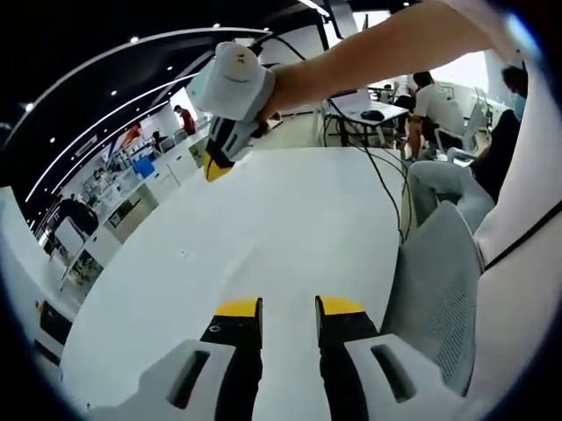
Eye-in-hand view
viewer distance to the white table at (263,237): 50 centimetres
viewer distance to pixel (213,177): 26 centimetres
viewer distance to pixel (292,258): 43 centimetres
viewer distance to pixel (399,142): 201 centimetres
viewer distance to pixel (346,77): 16 centimetres
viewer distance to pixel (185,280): 45 centimetres
